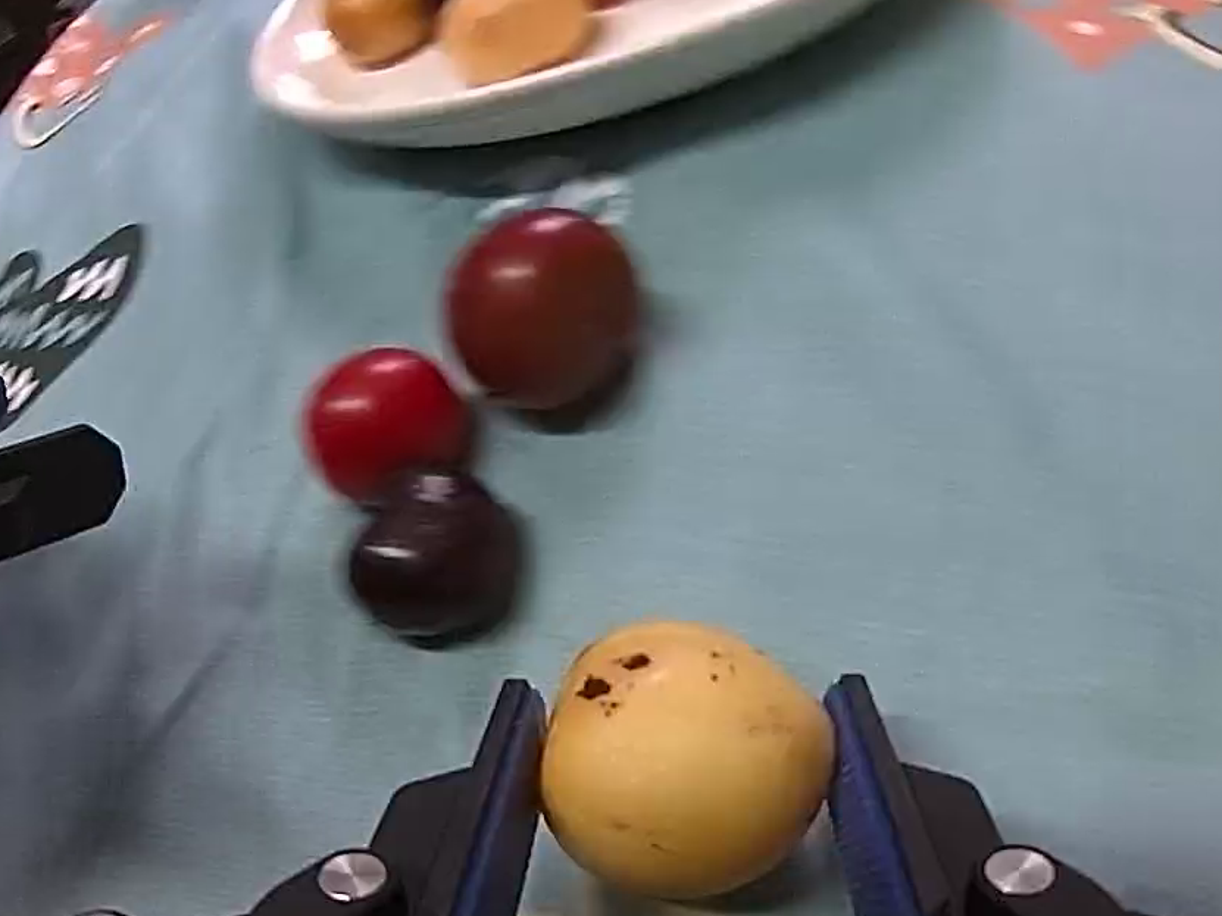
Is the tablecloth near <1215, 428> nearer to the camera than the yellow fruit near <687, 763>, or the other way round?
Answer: Looking at the yellow fruit near <687, 763> and the tablecloth near <1215, 428>, what sits nearer the lens is the yellow fruit.
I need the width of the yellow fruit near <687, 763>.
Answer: The width across the yellow fruit near <687, 763> works out to 3.4 cm.
